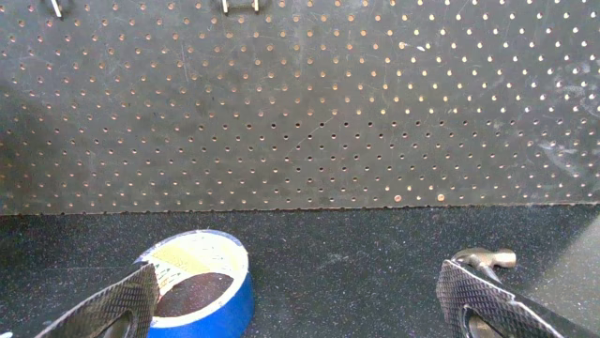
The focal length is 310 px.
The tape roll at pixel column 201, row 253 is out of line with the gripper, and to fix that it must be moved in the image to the right.
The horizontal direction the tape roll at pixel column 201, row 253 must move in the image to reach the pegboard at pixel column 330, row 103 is right.
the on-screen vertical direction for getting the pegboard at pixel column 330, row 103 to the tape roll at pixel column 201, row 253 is down
